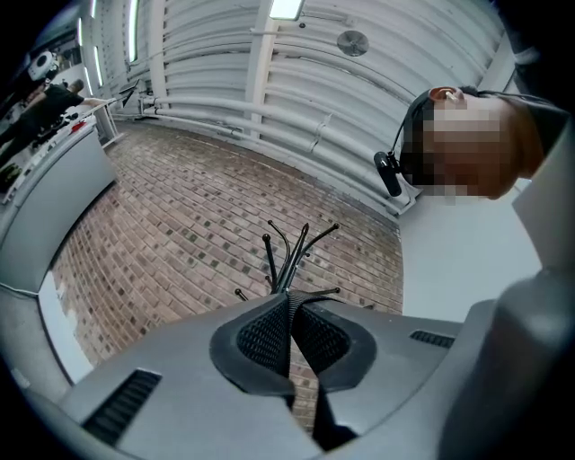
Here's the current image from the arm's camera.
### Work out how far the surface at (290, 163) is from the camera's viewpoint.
1299 millimeters

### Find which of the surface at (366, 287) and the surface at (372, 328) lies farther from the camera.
The surface at (366, 287)

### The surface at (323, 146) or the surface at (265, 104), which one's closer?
The surface at (323, 146)

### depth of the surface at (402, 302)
781 millimeters

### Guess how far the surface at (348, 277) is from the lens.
801 millimeters

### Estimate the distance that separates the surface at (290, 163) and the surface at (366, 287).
1270 millimeters

